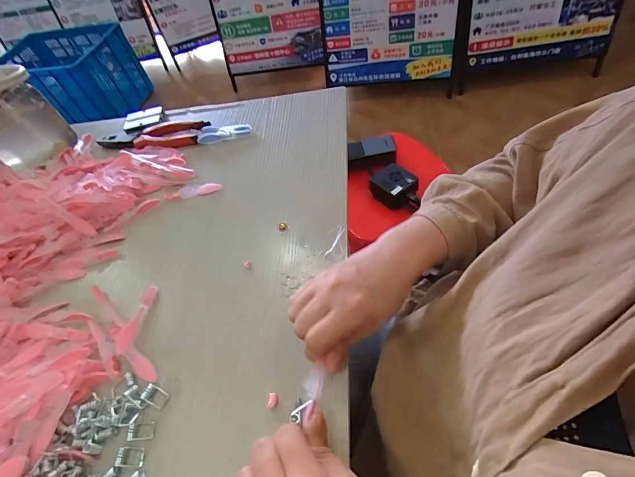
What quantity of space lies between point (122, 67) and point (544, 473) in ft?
8.128

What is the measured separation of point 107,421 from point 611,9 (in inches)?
89.28

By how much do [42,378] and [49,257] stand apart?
0.176 metres

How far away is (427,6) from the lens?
1645mm

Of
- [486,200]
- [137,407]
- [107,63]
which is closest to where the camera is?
[137,407]

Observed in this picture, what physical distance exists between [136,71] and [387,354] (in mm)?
2381

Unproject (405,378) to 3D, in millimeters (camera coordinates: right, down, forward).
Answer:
(81, 128, 319)

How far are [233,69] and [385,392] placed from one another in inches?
89.80

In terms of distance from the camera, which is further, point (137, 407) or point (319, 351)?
point (137, 407)

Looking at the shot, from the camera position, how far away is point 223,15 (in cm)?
220.9

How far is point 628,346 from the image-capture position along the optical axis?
6.28 inches

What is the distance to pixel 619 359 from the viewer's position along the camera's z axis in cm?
16.1

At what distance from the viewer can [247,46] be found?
2063 millimetres

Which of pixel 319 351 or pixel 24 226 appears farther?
pixel 24 226

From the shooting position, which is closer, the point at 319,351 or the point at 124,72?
the point at 319,351

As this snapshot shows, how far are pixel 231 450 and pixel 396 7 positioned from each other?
6.382ft

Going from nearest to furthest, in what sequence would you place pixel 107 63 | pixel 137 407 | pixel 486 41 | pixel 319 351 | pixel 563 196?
1. pixel 563 196
2. pixel 319 351
3. pixel 137 407
4. pixel 486 41
5. pixel 107 63

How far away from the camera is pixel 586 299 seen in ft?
0.613

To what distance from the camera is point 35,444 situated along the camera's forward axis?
0.284m

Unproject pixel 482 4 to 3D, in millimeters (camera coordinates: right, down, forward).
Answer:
(772, -1093, 1585)

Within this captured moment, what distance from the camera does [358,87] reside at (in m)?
1.731

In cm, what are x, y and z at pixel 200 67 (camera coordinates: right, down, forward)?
(-86.8, -127.3, 250.4)

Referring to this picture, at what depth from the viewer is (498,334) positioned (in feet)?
0.724
